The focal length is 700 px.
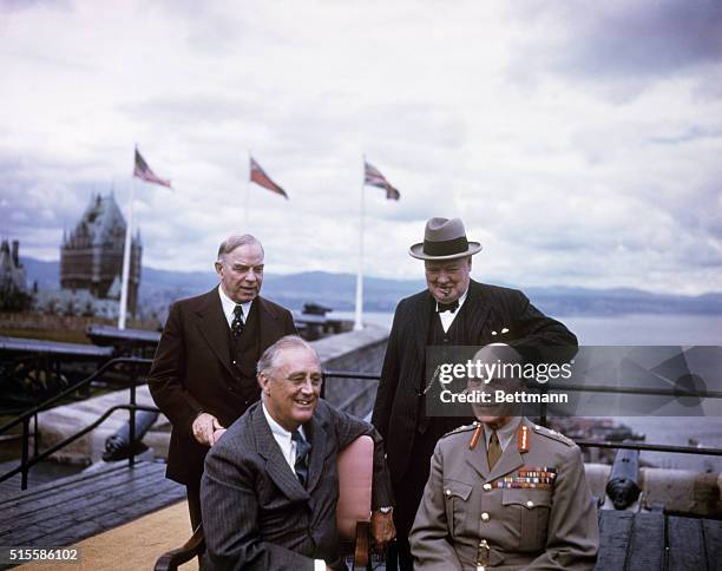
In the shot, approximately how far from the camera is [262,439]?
2.55 m

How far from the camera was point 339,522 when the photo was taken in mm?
2820

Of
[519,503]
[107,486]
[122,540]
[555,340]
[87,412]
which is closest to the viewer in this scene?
[519,503]

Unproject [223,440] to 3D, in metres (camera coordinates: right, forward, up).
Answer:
(-0.50, 2.55, -0.56)

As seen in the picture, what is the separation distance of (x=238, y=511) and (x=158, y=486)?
133 inches

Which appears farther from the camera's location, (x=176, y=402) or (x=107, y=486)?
(x=107, y=486)

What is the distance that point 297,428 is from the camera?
2670 millimetres

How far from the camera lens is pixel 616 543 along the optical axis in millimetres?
4172

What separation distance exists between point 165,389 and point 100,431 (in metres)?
5.69

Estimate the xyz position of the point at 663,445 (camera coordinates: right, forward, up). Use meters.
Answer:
(1.70, 3.95, -0.90)

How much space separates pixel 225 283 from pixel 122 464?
3.67 meters

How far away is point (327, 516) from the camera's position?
2639 millimetres

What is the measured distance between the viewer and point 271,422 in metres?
2.61

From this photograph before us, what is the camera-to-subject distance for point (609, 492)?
660cm

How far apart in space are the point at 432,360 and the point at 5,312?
1502 cm

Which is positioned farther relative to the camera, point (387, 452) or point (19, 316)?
point (19, 316)

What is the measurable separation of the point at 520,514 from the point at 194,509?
5.69 feet

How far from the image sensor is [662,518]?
4691mm

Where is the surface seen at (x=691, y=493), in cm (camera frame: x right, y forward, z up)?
(346, 736, -218)

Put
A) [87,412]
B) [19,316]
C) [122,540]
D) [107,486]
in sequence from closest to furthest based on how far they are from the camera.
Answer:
[122,540]
[107,486]
[87,412]
[19,316]

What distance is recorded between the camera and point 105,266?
91.6 ft

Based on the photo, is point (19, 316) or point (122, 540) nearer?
point (122, 540)

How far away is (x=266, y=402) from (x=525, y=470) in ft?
3.16
